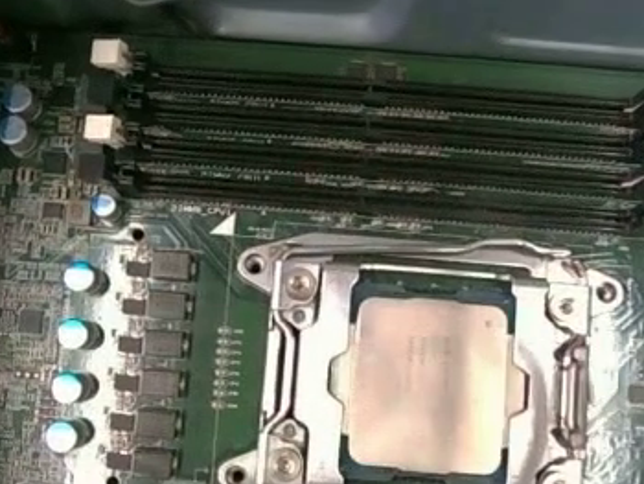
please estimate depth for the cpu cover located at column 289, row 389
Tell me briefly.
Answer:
Estimated at 19 centimetres.
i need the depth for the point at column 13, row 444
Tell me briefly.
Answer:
Maybe 19 centimetres.
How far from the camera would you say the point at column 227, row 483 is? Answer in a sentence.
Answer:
The camera is 18 centimetres from the point at column 227, row 483.
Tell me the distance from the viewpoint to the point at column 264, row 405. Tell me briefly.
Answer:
Somewhere near 19 centimetres.
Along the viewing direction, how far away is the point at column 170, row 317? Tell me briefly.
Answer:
Approximately 19 centimetres.
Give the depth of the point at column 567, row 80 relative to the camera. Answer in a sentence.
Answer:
It's 20 centimetres away.
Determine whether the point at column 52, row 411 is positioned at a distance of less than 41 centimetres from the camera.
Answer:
Yes
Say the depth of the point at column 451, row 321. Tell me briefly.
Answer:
Approximately 19 centimetres.
